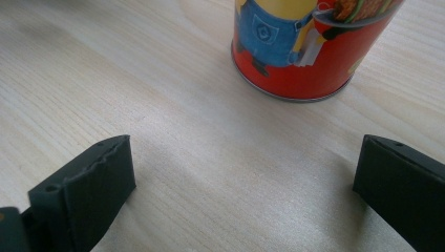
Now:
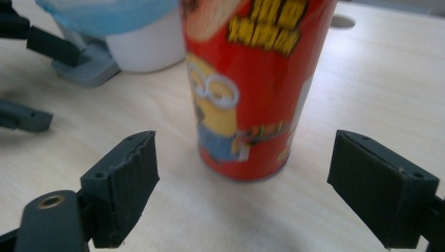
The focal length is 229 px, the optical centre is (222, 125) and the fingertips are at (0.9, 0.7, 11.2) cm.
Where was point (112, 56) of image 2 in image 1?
out of view
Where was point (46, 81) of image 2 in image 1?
out of view
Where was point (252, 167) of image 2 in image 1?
[313, 78]
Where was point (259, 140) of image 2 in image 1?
[347, 27]
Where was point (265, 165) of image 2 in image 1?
[331, 76]
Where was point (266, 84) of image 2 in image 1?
out of view
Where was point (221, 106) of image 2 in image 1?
out of view
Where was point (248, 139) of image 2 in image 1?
[329, 24]
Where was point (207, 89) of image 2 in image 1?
out of view
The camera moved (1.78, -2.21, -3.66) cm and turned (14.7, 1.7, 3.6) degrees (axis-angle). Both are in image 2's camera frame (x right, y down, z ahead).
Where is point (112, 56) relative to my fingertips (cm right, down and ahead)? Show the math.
Same point in image 1: out of view, so can't triangulate
Depth by eye ~ 22.6 cm
Right of the camera = (x - centre x) * depth / focal length = (112 - 222) * 22.6 / 229 = -10.9 cm
Down from the camera = (y - centre y) * depth / focal length = (56 - 125) * 22.6 / 229 = -6.8 cm
From the fingertips = (right, down, depth) - fingertips = (-10.9, -6.8, 22.6) - (0.9, 0.7, 11.2) = (-11.8, -7.5, 11.4) cm
Is that point where the fingertips would close? no
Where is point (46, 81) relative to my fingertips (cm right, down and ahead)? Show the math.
Same point in image 1: out of view, so can't triangulate
Depth by eye ~ 23.3 cm
Right of the camera ~ -18.1 cm
Down from the camera ~ -4.6 cm
From the fingertips = (right, down, depth) - fingertips = (-18.1, -4.6, 23.3) - (0.9, 0.7, 11.2) = (-19.0, -5.3, 12.1) cm
Is that point where the fingertips would close? no
